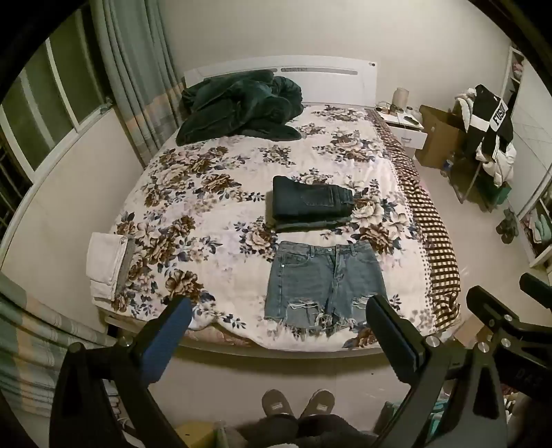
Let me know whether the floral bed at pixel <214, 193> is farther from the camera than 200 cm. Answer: Nope.
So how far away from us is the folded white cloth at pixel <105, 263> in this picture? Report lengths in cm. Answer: Somewhere near 70.7 cm.
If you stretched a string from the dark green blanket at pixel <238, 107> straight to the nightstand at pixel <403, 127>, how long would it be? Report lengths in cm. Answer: Around 145.5 cm, point to point.
